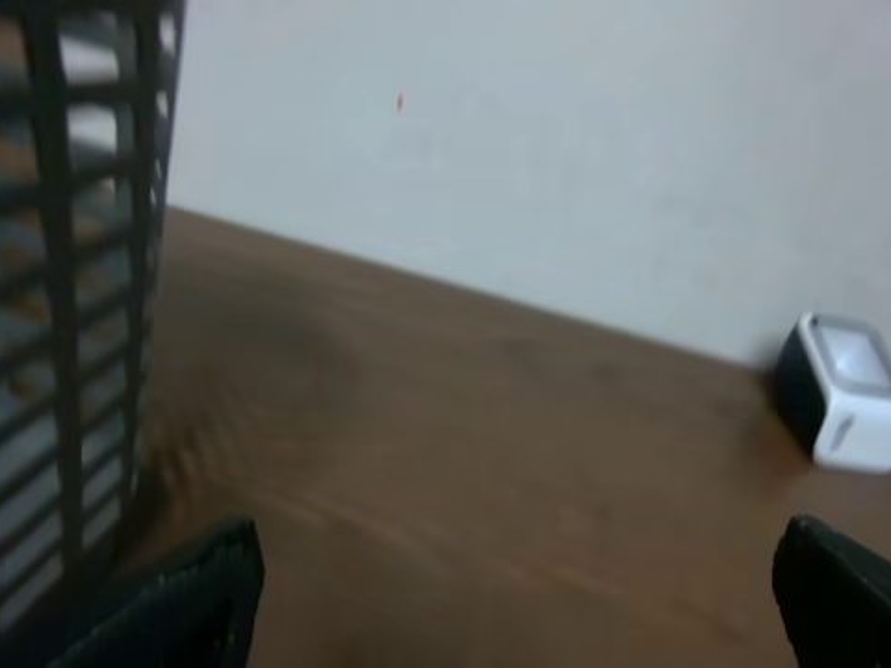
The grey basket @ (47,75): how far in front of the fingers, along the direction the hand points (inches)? 3.4 in
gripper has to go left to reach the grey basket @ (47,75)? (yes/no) yes
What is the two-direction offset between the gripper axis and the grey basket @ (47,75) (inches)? left: 4.5 in, then up: 2.6 in
